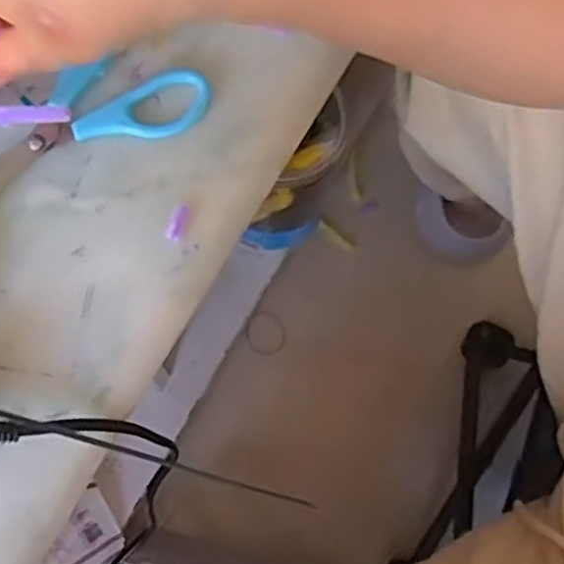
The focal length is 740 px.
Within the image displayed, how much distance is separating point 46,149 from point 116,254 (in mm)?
59

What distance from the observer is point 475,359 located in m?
0.768

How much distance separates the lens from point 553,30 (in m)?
0.284

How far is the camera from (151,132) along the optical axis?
337 mm

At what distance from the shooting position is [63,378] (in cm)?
30.9

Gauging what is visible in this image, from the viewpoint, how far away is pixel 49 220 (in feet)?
1.074

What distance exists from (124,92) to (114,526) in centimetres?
40.7

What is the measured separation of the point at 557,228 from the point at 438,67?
0.198 metres

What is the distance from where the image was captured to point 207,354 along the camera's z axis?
65.7 centimetres

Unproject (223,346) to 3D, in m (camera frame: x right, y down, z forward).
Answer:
(-0.055, 0.059, 0.660)

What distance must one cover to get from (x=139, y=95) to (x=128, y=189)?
45 millimetres

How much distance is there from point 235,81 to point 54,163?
0.092m

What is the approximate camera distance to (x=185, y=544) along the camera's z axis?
2.189 feet

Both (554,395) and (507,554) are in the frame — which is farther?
(554,395)

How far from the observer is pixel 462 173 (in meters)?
0.537

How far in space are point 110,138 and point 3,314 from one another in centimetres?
9.3

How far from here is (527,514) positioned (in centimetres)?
47.3

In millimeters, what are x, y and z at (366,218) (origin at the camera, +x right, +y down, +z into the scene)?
(91, -70, 831)

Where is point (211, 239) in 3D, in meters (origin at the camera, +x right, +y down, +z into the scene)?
(-0.033, -0.019, 0.333)
